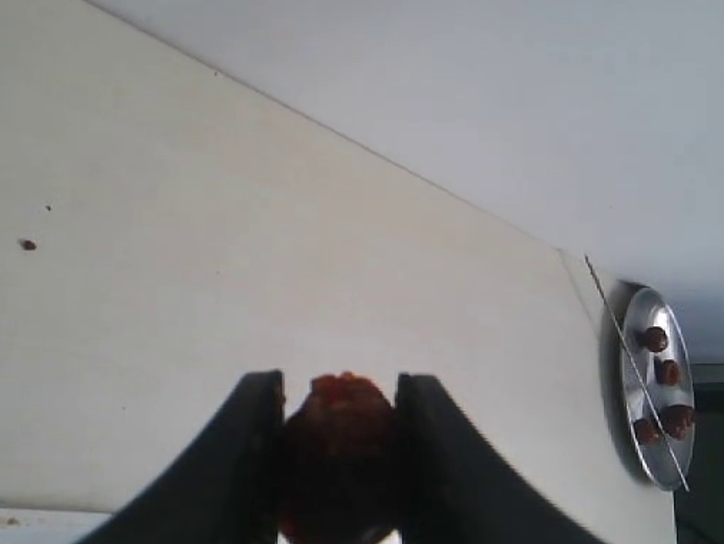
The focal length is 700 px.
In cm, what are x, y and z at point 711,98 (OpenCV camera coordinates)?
(18.1, -9.0, 37.0)

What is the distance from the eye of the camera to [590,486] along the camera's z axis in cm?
62.7

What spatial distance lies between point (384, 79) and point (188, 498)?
311 mm

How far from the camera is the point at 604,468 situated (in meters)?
0.66

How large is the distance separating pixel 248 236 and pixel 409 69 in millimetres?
118

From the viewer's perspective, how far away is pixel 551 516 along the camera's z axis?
0.257ft

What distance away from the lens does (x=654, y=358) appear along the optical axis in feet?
2.54

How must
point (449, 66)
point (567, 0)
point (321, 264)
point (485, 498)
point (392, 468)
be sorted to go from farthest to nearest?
point (321, 264), point (449, 66), point (567, 0), point (392, 468), point (485, 498)

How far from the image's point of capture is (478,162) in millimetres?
465

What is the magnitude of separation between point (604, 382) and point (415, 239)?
0.31 meters

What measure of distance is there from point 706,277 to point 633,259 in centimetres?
10.5

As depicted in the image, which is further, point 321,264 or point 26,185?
point 321,264

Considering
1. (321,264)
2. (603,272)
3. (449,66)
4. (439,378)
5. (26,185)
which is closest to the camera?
(26,185)

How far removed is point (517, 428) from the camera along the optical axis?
545mm

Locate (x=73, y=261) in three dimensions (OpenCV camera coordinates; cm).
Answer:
(-11.7, -0.4, 28.4)

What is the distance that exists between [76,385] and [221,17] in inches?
6.74

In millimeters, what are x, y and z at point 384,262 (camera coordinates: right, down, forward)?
(14, -6, 446)

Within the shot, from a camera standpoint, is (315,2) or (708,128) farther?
(708,128)

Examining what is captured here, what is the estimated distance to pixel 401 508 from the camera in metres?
0.11

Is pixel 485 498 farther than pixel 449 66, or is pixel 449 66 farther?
pixel 449 66

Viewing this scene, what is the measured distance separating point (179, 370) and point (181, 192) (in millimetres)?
83

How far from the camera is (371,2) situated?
0.981ft

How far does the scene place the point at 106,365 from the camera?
290 mm
